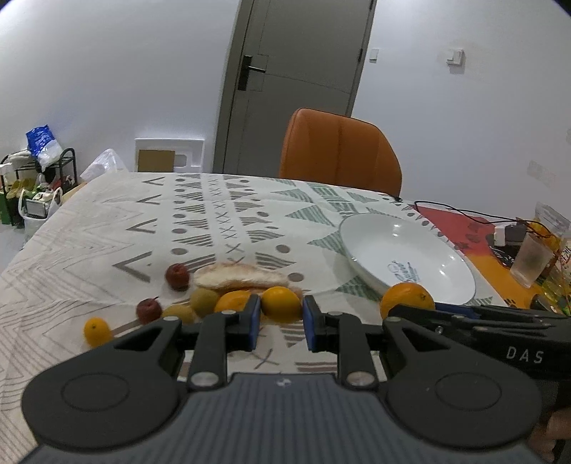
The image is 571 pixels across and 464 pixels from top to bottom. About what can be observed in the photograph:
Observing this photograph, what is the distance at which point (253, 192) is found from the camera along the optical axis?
456 millimetres

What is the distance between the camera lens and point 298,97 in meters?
1.550

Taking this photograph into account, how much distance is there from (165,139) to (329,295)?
5.130ft

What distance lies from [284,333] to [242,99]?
5.208 feet

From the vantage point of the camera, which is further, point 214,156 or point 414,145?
point 214,156

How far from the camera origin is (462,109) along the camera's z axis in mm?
843

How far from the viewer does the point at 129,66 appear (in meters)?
1.146

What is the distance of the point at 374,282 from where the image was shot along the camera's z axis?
0.264 m

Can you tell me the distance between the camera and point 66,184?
1268 mm

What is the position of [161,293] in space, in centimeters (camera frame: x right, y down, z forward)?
(-11.6, 5.2, 23.0)

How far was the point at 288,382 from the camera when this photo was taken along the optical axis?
0.183ft

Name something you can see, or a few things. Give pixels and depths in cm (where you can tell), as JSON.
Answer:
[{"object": "white plate", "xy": [393, 243], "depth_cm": 38.5}, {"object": "patterned tablecloth", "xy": [107, 243], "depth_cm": 26.6}, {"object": "glass", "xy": [532, 261]}, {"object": "small yellow-orange citrus", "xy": [281, 303], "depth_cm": 14.3}, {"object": "orange chair", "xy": [339, 150], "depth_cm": 84.3}]

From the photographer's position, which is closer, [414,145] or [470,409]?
[470,409]

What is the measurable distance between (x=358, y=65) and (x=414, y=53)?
21.15 inches

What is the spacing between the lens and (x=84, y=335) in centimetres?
16.2

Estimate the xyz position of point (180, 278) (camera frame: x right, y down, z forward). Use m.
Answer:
(-0.097, 0.037, 0.235)

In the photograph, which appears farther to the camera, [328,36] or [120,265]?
[328,36]

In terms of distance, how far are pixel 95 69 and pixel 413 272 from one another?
6.141ft
